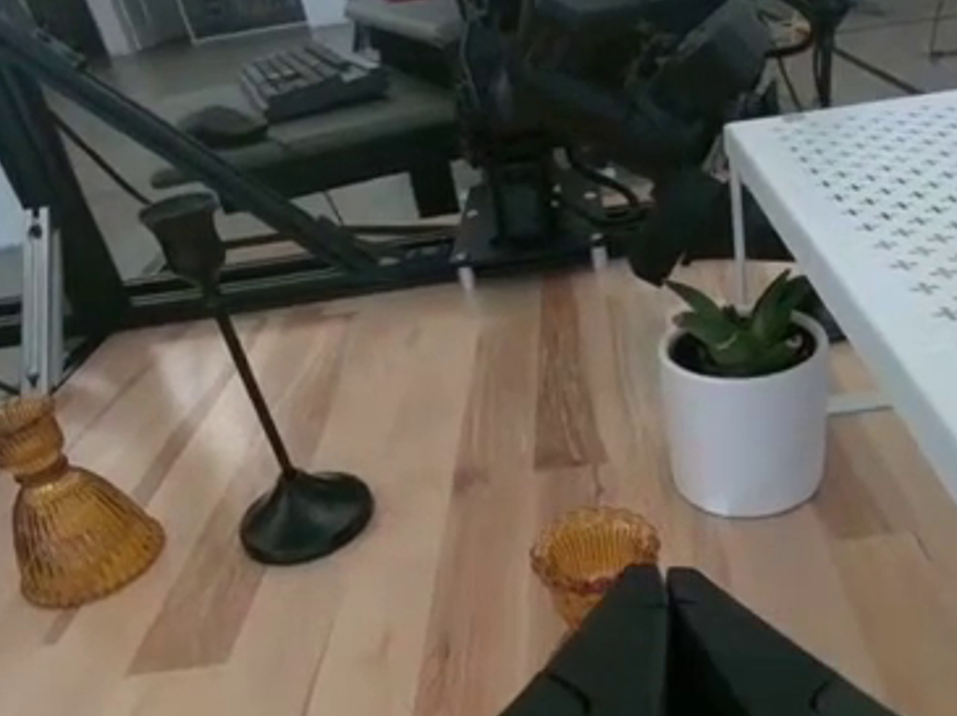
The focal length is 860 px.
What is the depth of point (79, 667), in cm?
37.0
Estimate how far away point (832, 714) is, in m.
0.07
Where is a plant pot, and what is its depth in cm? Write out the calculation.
Position in the image: (743, 423)
Opposite edges: (664, 415), (824, 415)
Apparent size = 824 - 664 = 160 px
Actual size ≈ 7.1 cm
Distance = focal length × actual size / apparent size = 860 × 7.1 / 160 = 38.2 cm
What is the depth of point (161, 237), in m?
0.35
